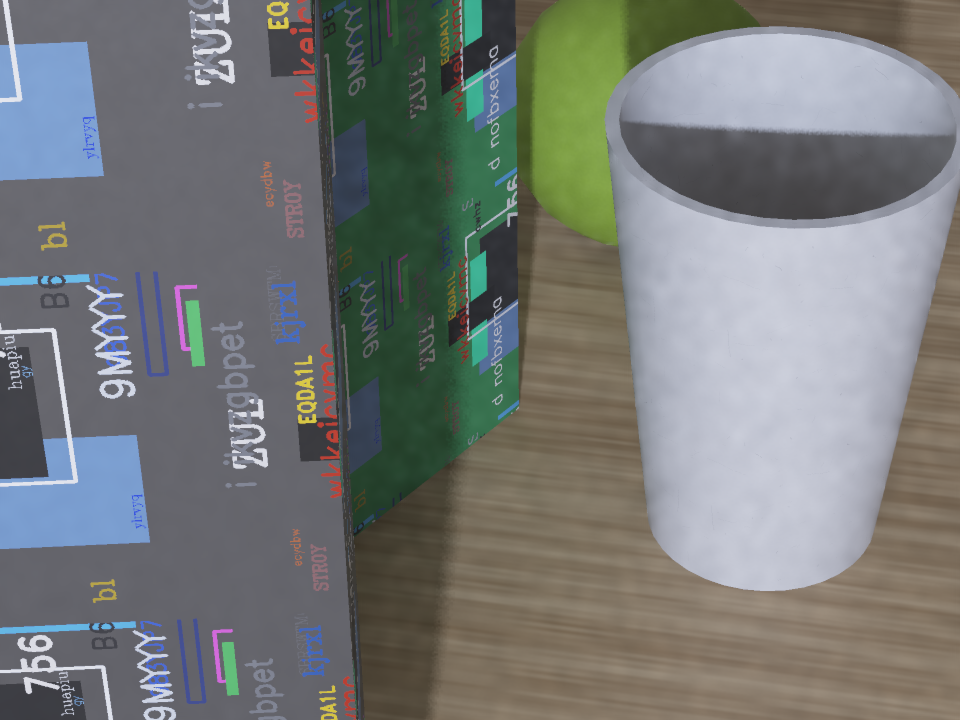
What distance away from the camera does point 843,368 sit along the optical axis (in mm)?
549

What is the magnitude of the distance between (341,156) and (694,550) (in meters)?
0.124

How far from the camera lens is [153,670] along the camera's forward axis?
402 mm

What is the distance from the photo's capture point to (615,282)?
0.687 metres

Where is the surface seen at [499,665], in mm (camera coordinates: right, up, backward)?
(4, -67, -579)

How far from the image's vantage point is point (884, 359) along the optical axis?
554 millimetres

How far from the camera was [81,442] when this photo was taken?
1.226 ft

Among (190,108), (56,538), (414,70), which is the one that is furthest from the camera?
(414,70)

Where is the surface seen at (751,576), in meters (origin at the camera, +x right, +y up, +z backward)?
(0.061, -0.048, -0.593)

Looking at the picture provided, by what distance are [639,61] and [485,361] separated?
8.8 centimetres

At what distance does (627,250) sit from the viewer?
555 millimetres

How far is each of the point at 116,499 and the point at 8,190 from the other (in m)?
0.055

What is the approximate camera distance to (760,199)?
59.8 cm

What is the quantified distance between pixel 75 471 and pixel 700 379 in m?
0.207

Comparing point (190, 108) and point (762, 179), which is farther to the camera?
point (762, 179)

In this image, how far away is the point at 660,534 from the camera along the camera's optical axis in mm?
605

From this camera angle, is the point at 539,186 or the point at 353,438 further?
the point at 539,186
